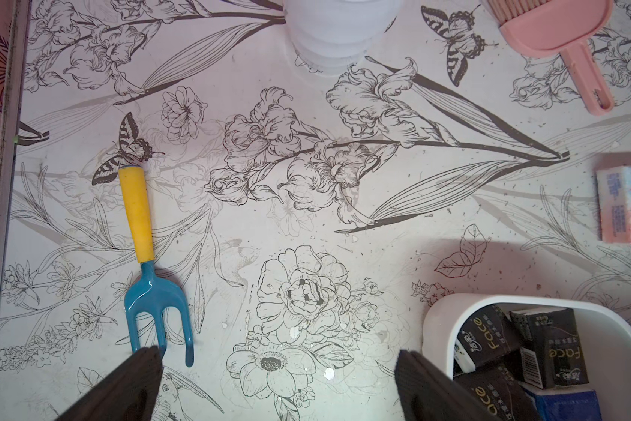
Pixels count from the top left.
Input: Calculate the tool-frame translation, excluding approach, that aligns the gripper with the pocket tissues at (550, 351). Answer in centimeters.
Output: right 24.7 centimeters, then down 11.6 centimeters
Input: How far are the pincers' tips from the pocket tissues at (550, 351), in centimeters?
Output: about 28.8 centimeters
